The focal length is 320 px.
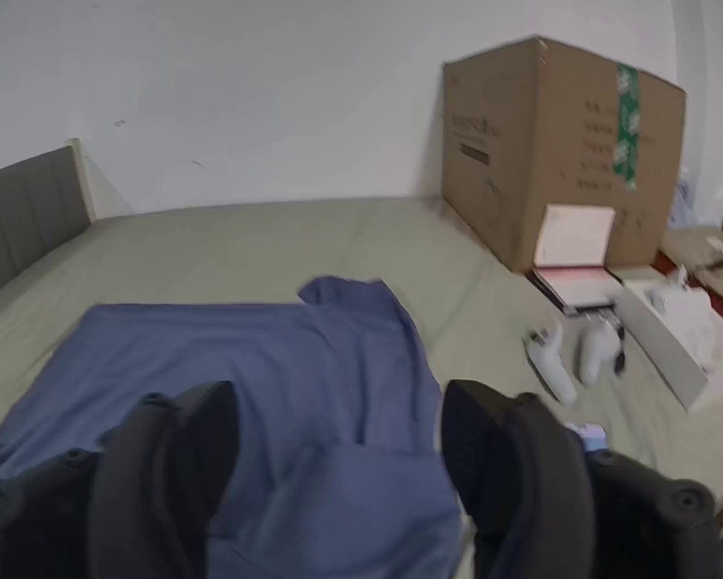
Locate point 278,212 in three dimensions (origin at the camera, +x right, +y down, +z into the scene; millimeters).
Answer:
(-272, -252, 1008)

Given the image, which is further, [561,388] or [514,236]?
[514,236]

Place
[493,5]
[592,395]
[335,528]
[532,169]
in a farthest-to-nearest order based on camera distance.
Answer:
[493,5] > [532,169] > [592,395] > [335,528]

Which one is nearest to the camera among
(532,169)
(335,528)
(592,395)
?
(335,528)

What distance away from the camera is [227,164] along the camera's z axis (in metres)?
1.049

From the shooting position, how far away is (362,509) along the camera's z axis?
0.892 feet

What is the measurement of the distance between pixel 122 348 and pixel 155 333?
66 millimetres

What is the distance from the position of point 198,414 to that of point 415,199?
112.2 centimetres

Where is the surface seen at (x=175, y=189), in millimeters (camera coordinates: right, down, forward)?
(-726, -377, 1070)

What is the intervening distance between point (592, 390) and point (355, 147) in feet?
3.320

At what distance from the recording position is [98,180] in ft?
3.266

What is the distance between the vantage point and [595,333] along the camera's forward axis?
1.419 ft

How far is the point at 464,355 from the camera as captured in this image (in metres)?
0.458

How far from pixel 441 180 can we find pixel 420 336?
33.08 inches

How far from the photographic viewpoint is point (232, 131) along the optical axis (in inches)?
38.83

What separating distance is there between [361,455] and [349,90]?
1065 millimetres

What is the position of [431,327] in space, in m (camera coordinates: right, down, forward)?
(0.113, 0.062, 0.514)

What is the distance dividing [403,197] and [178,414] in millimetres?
1139

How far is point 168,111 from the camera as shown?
0.907m

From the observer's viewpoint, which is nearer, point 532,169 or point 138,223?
point 532,169

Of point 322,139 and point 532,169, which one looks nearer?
point 532,169

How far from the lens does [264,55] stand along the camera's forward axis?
0.854 m

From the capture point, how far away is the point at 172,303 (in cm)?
55.5
